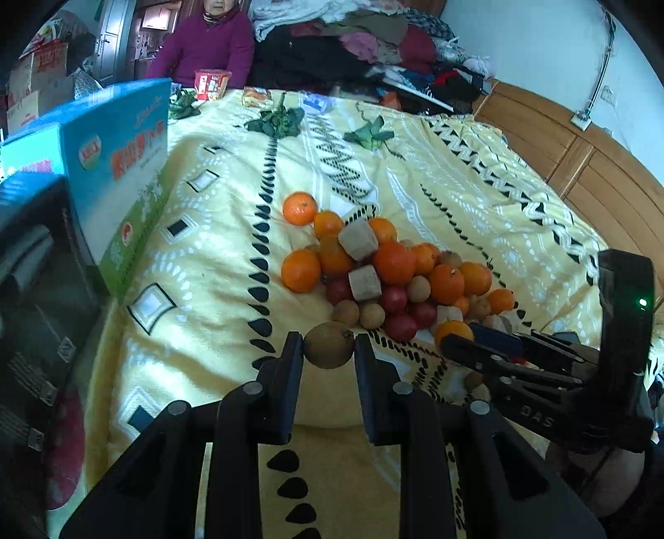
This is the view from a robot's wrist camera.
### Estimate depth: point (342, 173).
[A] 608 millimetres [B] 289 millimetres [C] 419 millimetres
C

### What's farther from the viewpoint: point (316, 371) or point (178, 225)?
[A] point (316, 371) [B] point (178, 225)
B

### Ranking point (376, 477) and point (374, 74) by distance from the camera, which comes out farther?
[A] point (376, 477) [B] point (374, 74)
B

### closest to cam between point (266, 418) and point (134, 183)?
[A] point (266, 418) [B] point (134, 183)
A

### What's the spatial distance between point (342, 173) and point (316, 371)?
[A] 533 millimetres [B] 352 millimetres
B

